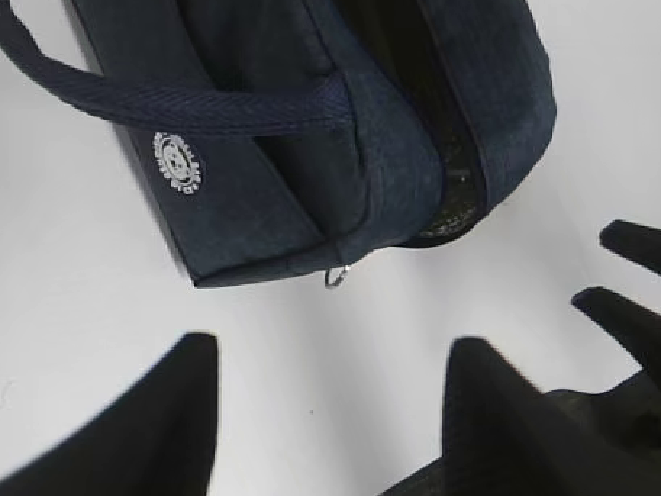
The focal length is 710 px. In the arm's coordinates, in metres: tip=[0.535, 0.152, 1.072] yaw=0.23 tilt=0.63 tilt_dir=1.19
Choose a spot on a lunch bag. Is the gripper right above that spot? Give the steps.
Lunch bag: pixel (322, 58)
Where the gripper would land: (114, 337)
Gap right in the image ≈ 0.039 m
Gap up in the image ≈ 0.101 m
Image right, in the arm's axes = (cos(yaw), sin(yaw)) = (cos(0.23), sin(0.23)) = (0.974, 0.228)
Image up, in the arm's axes = (-sin(yaw), cos(yaw)) = (-0.228, 0.974)
Move = gap right · image right + gap up · image up = 0.039 · (0.974, 0.228) + 0.101 · (-0.228, 0.974) = (0.015, 0.107) m
New position = tip + move = (0.535, 0.152) + (0.015, 0.107) = (0.550, 0.259) m
Distance to move = √(0.015² + 0.107²) = 0.108 m
Lined up (within 0.02 m)? 0.108 ≥ 0.02, so no
